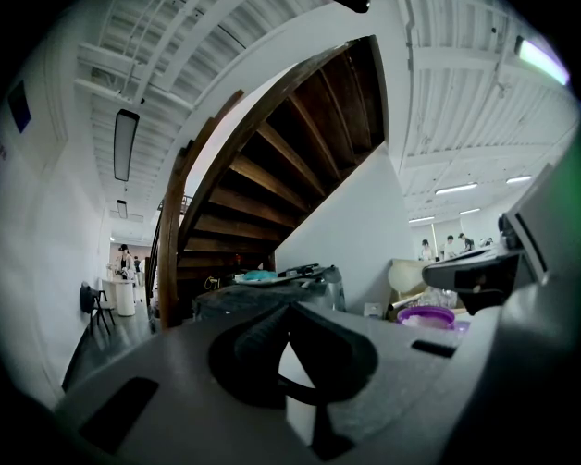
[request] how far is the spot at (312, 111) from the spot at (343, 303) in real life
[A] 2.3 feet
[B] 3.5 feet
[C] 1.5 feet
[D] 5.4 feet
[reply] D
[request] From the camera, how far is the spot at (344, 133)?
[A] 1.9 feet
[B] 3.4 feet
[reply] B
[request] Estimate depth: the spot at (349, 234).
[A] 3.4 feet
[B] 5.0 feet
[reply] B
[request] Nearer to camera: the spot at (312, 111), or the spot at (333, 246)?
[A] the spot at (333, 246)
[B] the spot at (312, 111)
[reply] B
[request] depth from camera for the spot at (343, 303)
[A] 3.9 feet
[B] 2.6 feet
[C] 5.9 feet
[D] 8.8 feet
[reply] A
